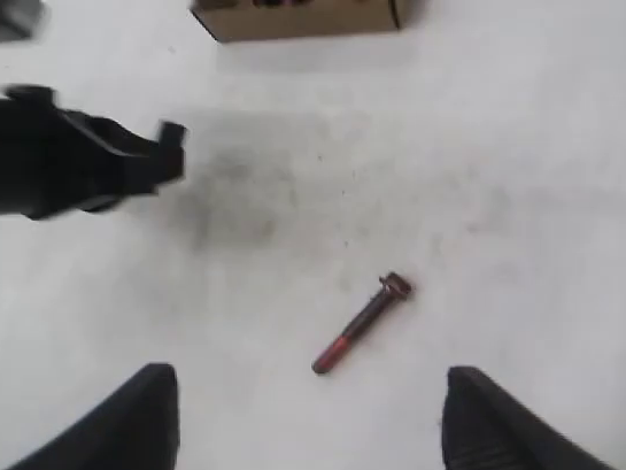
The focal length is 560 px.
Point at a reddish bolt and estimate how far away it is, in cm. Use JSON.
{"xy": [361, 323], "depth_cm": 32.4}
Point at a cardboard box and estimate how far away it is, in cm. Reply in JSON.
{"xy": [293, 17], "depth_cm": 39.7}
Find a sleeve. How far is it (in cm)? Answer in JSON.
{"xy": [171, 151], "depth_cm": 34.9}
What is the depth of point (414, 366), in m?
0.315
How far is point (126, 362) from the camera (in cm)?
38.5
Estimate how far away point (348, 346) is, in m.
0.326
